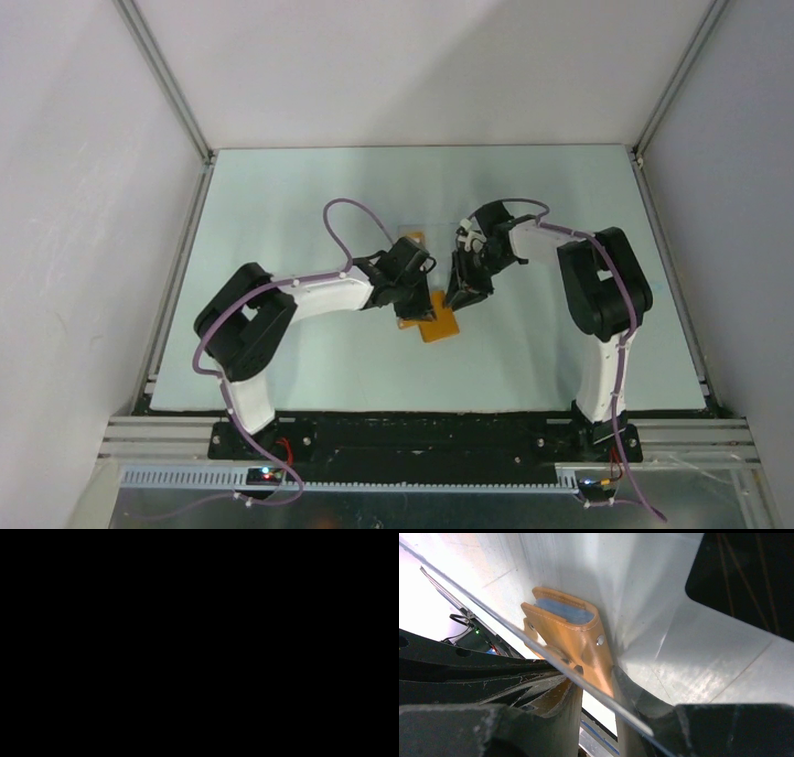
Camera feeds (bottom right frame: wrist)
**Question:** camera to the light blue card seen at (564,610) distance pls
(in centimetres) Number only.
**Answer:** 15.0

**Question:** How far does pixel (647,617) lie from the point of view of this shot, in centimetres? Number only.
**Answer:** 10.3

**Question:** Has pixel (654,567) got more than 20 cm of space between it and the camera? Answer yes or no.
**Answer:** No.

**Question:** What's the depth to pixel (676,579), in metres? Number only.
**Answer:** 0.079

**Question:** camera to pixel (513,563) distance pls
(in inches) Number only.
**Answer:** 6.5

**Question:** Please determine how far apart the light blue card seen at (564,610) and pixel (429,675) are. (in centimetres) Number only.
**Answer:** 9.5

